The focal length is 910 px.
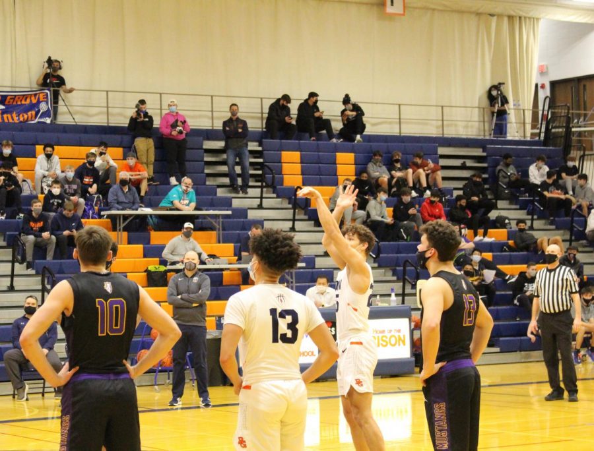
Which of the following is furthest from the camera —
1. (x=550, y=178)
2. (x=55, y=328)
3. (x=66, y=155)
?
(x=550, y=178)

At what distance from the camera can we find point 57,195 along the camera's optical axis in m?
17.2

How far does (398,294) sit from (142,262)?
17.2ft

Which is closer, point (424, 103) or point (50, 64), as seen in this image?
point (50, 64)

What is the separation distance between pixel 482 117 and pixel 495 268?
8.97 metres

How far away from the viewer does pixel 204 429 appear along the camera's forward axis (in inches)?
391

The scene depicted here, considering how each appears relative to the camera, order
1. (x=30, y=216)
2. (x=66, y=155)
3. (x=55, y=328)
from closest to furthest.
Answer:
1. (x=55, y=328)
2. (x=30, y=216)
3. (x=66, y=155)

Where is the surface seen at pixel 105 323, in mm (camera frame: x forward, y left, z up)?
(4688, 985, -504)

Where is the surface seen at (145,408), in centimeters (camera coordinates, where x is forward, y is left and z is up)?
(1175, 195, -236)

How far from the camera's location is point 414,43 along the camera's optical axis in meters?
26.4

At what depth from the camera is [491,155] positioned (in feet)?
81.2

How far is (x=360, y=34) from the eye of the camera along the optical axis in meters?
25.6

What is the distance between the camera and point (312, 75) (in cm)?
2492

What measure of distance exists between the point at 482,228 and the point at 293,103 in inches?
253

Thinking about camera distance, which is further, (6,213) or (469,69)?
(469,69)

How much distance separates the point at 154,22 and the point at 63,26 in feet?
7.65

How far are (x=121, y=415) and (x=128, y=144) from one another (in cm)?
1609

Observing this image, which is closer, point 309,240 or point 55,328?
point 55,328

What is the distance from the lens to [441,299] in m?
5.49

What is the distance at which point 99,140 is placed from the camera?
20000 millimetres

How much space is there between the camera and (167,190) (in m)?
19.5

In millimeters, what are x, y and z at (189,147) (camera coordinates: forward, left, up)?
(21234, 2513, 1821)

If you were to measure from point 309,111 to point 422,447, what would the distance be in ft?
49.4
